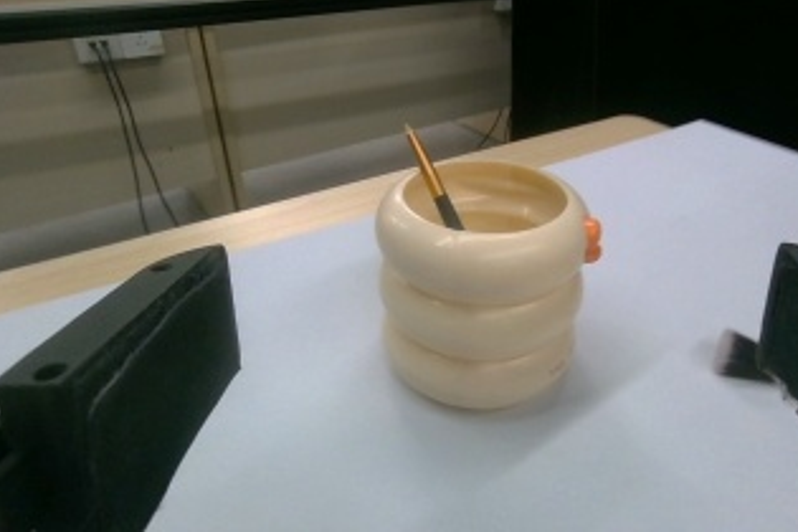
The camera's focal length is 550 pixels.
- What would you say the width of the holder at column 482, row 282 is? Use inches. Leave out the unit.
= 3.6
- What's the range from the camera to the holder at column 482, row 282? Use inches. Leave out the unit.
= 9.0
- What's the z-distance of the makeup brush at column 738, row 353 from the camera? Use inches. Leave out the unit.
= 11.3
